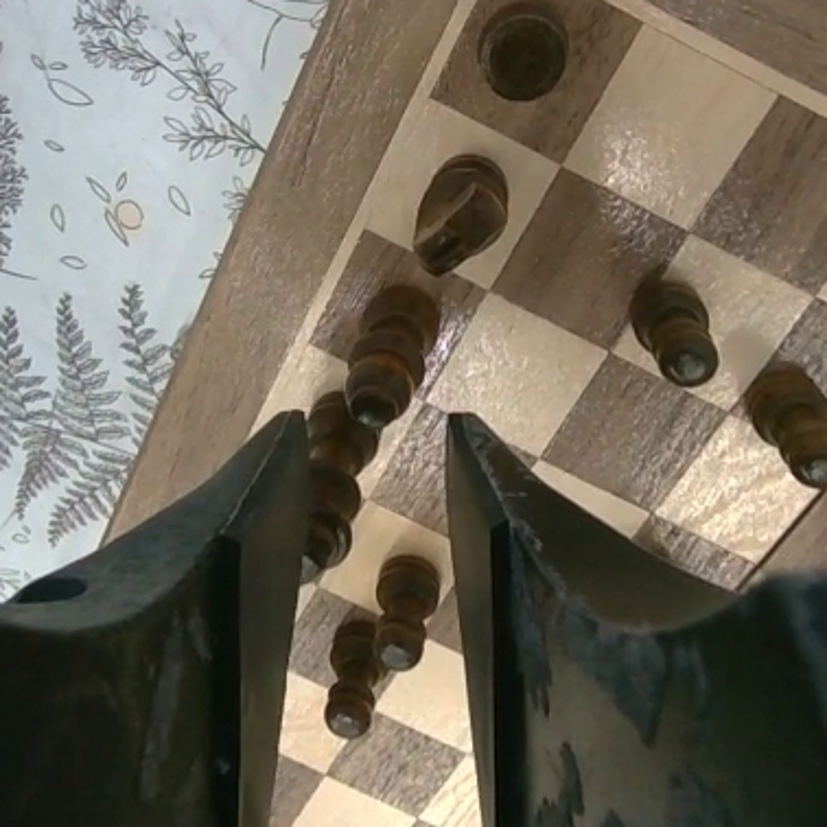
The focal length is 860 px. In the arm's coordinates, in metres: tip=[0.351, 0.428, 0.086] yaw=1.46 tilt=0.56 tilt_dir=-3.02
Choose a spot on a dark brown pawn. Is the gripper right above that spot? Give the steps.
Dark brown pawn: pixel (408, 587)
Spot straight below the gripper: (375, 421)
Error right in the image: about 0.002 m
Error up in the image: about -0.060 m
Image right, in the arm's axes = (cos(yaw), sin(yaw)) = (cos(1.46), sin(1.46)) = (0.111, 0.994)
Image up, in the arm's axes = (-sin(yaw), cos(yaw)) = (-0.994, 0.111)
Move = error right * image right + error up * image up = 0.002 * (0.111, 0.994) + (-0.060) * (-0.994, 0.111) = (0.060, -0.005) m
Goal = tip + move = (0.351, 0.428) + (0.060, -0.005) = (0.411, 0.423) m
Length of the move = sqrt(0.060^2 + (-0.005)^2) = 0.060 m
Lined up (within 0.02 m)? 0.060 >= 0.02, so no
